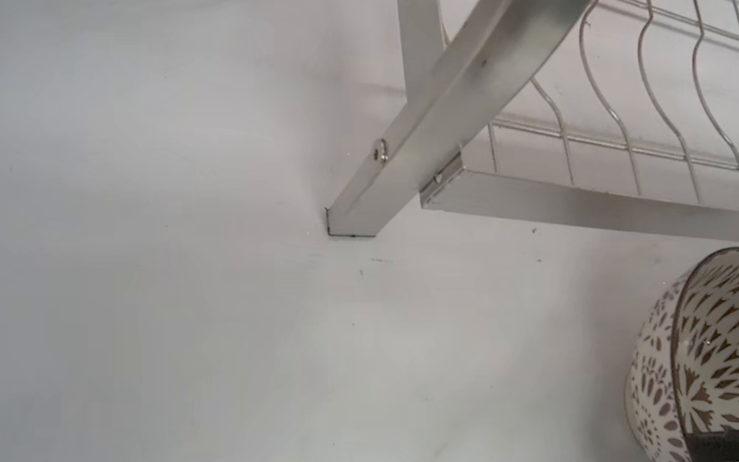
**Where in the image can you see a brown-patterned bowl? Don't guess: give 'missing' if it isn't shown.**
column 733, row 361

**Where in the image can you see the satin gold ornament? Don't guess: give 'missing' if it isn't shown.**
missing

